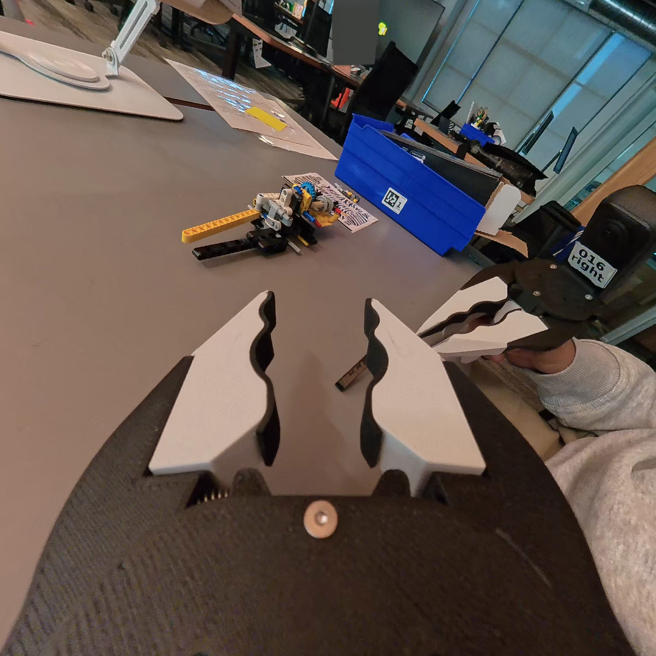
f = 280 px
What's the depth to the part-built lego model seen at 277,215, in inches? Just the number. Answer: 11.5
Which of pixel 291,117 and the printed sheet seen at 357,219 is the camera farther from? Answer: pixel 291,117
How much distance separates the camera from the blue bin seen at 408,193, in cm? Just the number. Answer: 49.8
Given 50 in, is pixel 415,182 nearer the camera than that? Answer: yes
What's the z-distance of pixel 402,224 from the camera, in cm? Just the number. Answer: 53.4
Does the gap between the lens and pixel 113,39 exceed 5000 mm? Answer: no
